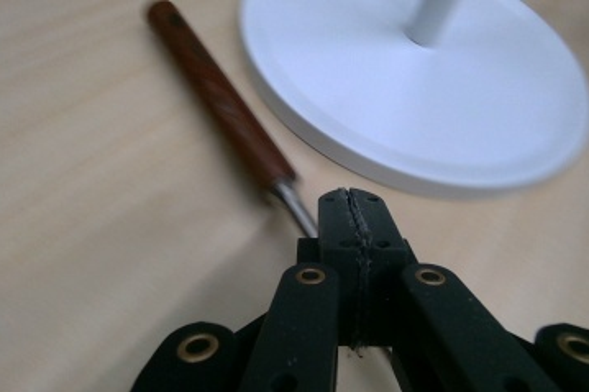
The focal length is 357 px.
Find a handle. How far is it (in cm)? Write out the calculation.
Pixel: (223, 102)
Edges: (207, 104), (232, 86)
Span in the image = sqrt((232 - 207)^2 + (104 - 86)^2) = 31 px
True span ≈ 1.4 cm
Depth = focal length * true span / span in the image = 357 * 1.4 / 31 = 16.1 cm
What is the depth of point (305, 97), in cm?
16.8
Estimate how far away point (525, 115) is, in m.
0.192
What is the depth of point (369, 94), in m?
0.180
